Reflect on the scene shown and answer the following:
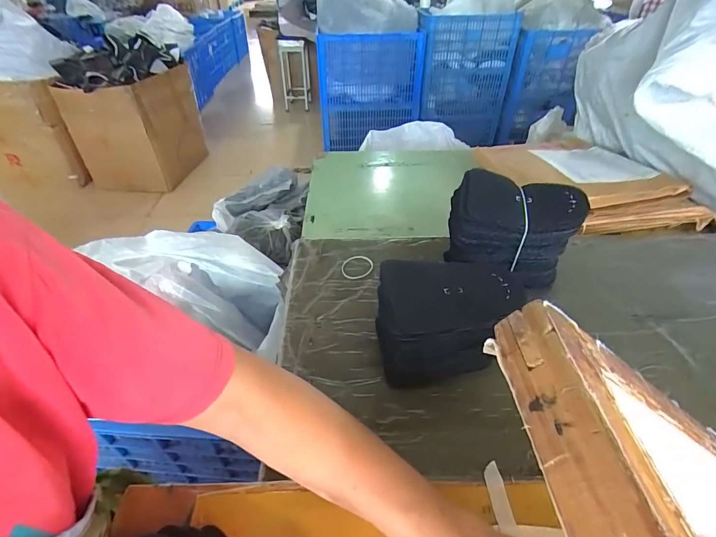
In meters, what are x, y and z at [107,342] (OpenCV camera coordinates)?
(-0.142, 0.042, 0.211)

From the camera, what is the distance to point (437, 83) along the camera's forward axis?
2393 mm

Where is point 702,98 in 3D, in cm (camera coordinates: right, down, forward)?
(60.7, -29.9, 66.0)

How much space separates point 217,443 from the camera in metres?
0.605

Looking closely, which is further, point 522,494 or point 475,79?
point 475,79

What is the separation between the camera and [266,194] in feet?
3.387

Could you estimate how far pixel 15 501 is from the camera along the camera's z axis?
16.3 centimetres

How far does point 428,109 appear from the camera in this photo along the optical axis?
97.45 inches

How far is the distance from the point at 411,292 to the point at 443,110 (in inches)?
94.64

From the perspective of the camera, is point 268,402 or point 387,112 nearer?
point 268,402

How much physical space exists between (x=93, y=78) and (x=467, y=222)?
7.038 feet

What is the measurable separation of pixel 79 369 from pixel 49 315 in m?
0.033

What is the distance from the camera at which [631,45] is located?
2.748 ft

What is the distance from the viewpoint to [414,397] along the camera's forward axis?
445mm

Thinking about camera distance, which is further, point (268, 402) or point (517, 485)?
point (517, 485)

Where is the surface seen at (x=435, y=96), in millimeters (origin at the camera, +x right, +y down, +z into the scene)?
(496, -1112, 2411)

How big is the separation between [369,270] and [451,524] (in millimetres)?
383

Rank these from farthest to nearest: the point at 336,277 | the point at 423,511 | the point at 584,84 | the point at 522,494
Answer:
the point at 584,84 > the point at 336,277 > the point at 522,494 > the point at 423,511

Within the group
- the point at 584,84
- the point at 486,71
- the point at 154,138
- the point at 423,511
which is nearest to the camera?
the point at 423,511

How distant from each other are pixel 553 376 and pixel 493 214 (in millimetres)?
341

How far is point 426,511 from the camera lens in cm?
27.3

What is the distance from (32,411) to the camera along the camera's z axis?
195 millimetres

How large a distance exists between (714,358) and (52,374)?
27.49 inches
